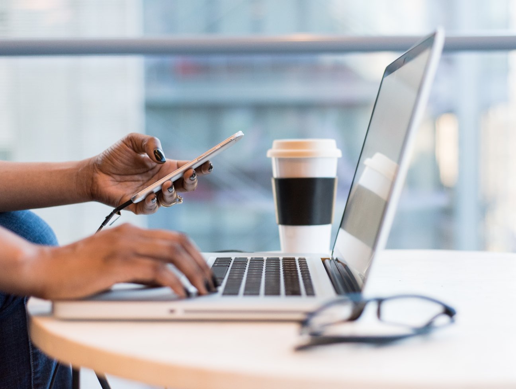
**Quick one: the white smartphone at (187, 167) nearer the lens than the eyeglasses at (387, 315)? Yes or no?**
No

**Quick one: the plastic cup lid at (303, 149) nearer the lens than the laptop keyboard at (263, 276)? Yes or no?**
No

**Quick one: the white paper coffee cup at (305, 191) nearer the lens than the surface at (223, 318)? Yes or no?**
No

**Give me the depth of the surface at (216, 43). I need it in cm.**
113.0

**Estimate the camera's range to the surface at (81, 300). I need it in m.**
0.635

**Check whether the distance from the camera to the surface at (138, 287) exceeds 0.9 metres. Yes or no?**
No

